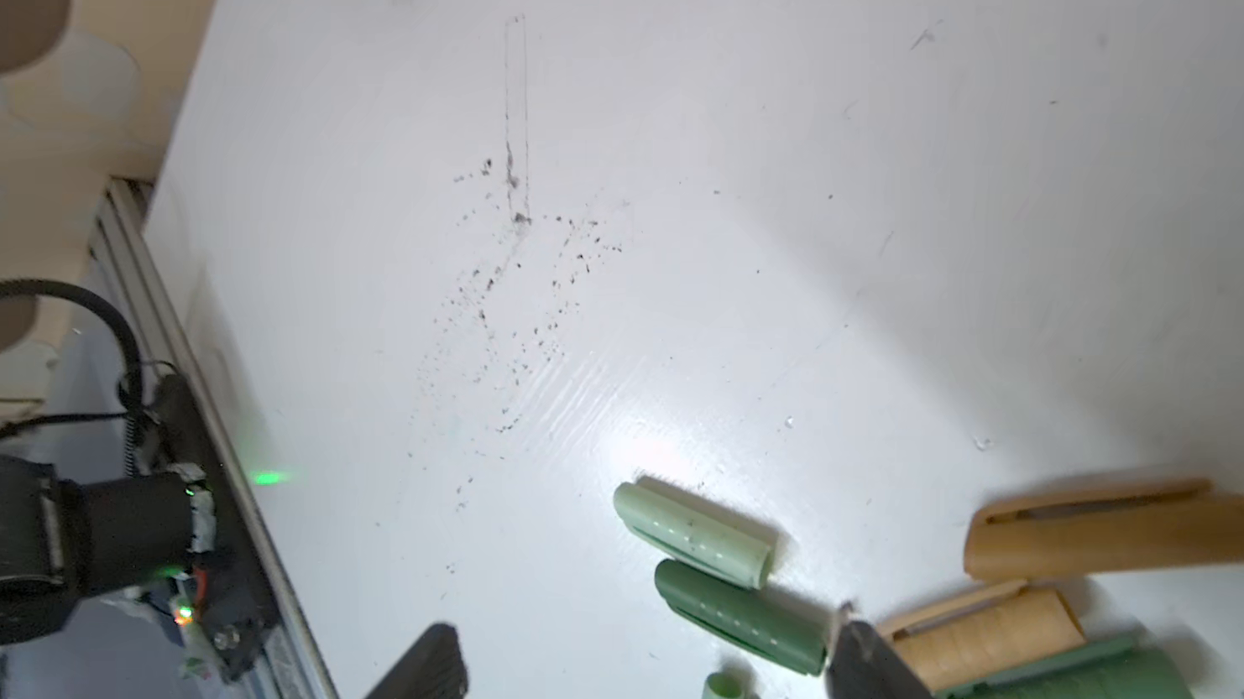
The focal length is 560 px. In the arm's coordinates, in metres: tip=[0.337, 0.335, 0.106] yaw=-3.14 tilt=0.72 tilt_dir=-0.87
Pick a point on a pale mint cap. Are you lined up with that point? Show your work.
Pale mint cap: at (692, 533)
Going straight down, the gripper lands at: (793, 520)
Gap right in the image ≈ -0.032 m
Gap up in the image ≈ -0.006 m
Image right, in the arm's axes = (cos(yaw), sin(yaw)) = (cos(-3.14), sin(-3.14)) = (-1.000, -0.002)
Image up, in the arm's axes = (-sin(yaw), cos(yaw)) = (0.002, -1.000)
Move = gap right · image right + gap up · image up = -0.032 · (-1.000, -0.002) + (-0.006) · (0.002, -1.000) = (0.032, 0.006) m
Target = tip + move = (0.337, 0.335) + (0.032, 0.006) = (0.369, 0.341) m
Distance to move = √(0.032² + 0.006²) = 0.033 m
Lined up (within 0.02 m)? 0.033 ≥ 0.02, so no
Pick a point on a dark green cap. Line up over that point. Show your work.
Dark green cap: at (735, 617)
Going straight down, the gripper lands at: (793, 520)
Gap right in the image ≈ -0.017 m
Gap up in the image ≈ -0.029 m
Image right, in the arm's axes = (cos(yaw), sin(yaw)) = (cos(-3.14), sin(-3.14)) = (-1.000, -0.002)
Image up, in the arm's axes = (-sin(yaw), cos(yaw)) = (0.002, -1.000)
Move = gap right · image right + gap up · image up = -0.017 · (-1.000, -0.002) + (-0.029) · (0.002, -1.000) = (0.017, 0.029) m
Target = tip + move = (0.337, 0.335) + (0.017, 0.029) = (0.354, 0.364) m
Distance to move = √(0.017² + 0.029²) = 0.034 m
Already lined up (within 0.02 m)? 0.034 ≥ 0.02, so no
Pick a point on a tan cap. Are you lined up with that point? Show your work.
Tan cap: at (1110, 533)
Going straight down, the gripper lands at: (793, 520)
Gap right in the image ≈ 0.077 m
Gap up in the image ≈ 0.009 m (measured parallel to the ground, though from here the point appears below the landing spot)
Image right, in the arm's axes = (cos(yaw), sin(yaw)) = (cos(-3.14), sin(-3.14)) = (-1.000, -0.002)
Image up, in the arm's axes = (-sin(yaw), cos(yaw)) = (0.002, -1.000)
Move = gap right · image right + gap up · image up = 0.077 · (-1.000, -0.002) + 0.009 · (0.002, -1.000) = (-0.077, -0.009) m
Target = tip + move = (0.337, 0.335) + (-0.077, -0.009) = (0.260, 0.326) m
Distance to move = √((-0.077)² + (-0.009)²) = 0.078 m
Lined up (within 0.02 m)? 0.078 ≥ 0.02, so no
